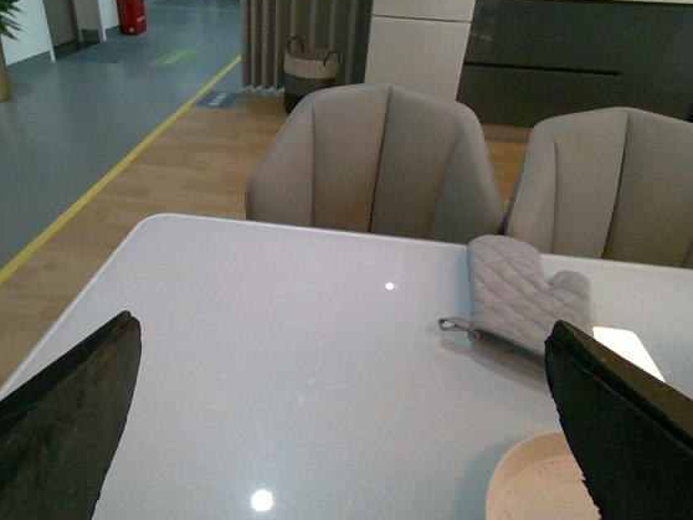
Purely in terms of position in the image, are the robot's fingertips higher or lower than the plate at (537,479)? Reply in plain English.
The robot's fingertips are higher in the image.

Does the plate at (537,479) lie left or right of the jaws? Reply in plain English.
Aligning the TCP with the plate at (537,479) requires a shift to the right.

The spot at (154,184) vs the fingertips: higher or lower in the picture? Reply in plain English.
The spot at (154,184) is higher in the picture.

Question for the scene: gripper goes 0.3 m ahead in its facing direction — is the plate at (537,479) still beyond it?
no

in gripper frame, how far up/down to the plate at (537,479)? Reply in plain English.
The up/down move of the end effector in its own frame that lines it up with the plate at (537,479) is 0.334 m down.

